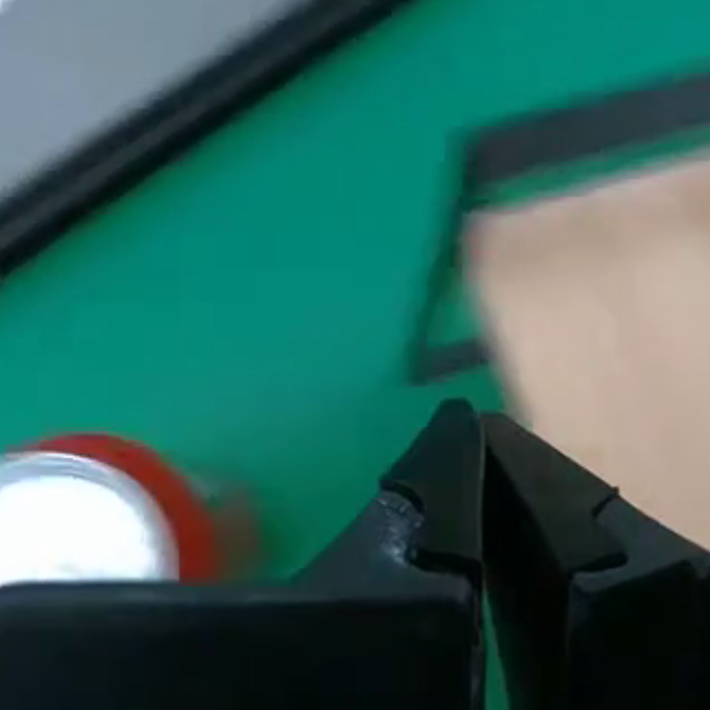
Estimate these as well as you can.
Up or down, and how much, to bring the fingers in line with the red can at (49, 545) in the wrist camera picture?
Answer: Around 32 mm down, I think.
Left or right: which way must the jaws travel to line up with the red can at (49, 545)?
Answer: Left, as far as I can tell.
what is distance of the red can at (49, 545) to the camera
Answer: Close to 136 mm.
